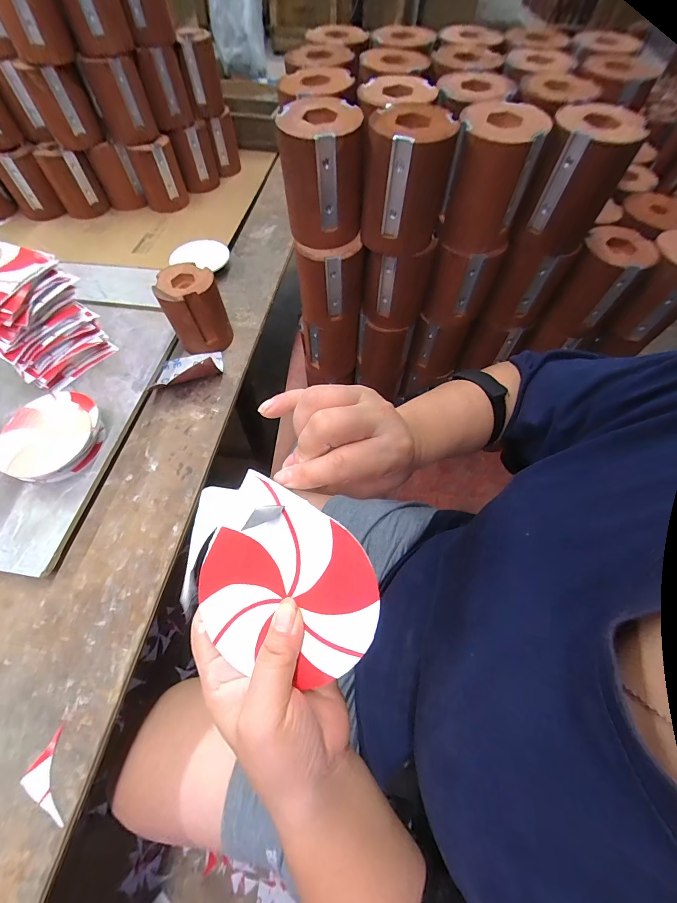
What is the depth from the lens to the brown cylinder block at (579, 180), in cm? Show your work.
Opposite edges: (609, 103), (550, 256)
Physical span across the line of sight ≈ 16.3 cm
Span in pixels = √((609 - 550)² + (256 - 103)²) = 164 px
Focal length ≈ 350 px
Depth = focal length · physical span / span in pixels = 350 · 16.3 / 164 = 34.8 cm
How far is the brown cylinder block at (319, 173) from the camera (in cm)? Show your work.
Opposite edges: (319, 96), (319, 249)
Physical span across the line of sight ≈ 15.6 cm
Span in pixels = 249 - 96 = 153 px
Depth = focal length · physical span / span in pixels = 350 · 15.6 / 153 = 35.7 cm
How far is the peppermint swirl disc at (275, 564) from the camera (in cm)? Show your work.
Opposite edges: (249, 469), (249, 677)
Physical span across the line of sight ≈ 11.6 cm
Span in pixels = 677 - 469 = 208 px
Depth = focal length · physical span / span in pixels = 350 · 11.6 / 208 = 19.5 cm
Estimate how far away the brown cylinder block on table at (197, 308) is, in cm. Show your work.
Opposite edges: (177, 264), (207, 352)
Physical span across the line of sight ≈ 13.2 cm
Span in pixels = √((207 - 177)² + (352 - 264)²) = 93 px
Depth = focal length · physical span / span in pixels = 350 · 13.2 / 93 = 49.7 cm
